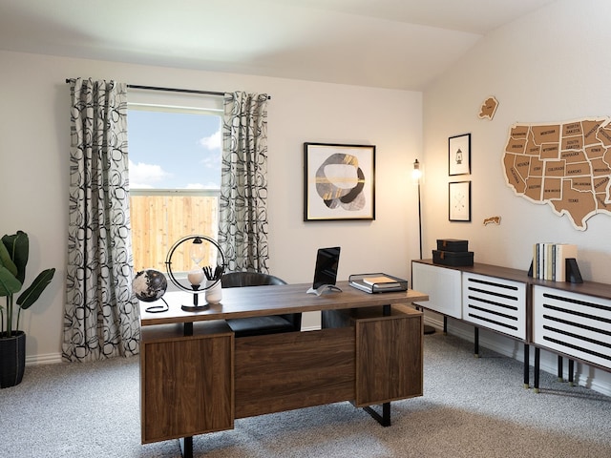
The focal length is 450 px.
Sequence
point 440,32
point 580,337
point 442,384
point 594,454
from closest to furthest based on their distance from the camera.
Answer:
point 594,454 → point 580,337 → point 442,384 → point 440,32

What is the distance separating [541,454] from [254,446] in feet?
5.06

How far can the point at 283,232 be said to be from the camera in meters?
4.48

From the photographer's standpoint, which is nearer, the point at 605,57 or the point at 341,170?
the point at 605,57

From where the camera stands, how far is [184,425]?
230 cm

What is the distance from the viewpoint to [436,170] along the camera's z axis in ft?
15.9

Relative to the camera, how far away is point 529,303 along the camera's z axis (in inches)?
126

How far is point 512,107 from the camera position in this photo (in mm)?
3898

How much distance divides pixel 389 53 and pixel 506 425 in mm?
3271

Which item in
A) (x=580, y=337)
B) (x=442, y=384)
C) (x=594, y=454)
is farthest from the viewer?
(x=442, y=384)

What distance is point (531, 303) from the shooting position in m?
3.18

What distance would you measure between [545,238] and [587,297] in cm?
90

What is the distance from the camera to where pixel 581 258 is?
3.33 meters

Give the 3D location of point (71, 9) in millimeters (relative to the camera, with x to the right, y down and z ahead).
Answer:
(-1712, -1607, 3303)

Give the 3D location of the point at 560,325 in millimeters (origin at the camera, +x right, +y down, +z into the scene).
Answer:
(1675, 635, 2965)

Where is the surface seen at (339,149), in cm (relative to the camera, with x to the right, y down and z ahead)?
(35, -82, 464)

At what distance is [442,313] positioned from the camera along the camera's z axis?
4070mm

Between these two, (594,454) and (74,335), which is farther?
(74,335)

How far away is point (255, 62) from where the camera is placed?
13.6 ft

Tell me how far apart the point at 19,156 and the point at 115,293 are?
137cm

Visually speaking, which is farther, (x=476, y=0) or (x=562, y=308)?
(x=476, y=0)

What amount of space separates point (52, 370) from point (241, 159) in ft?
7.73

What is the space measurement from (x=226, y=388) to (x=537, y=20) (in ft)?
11.9
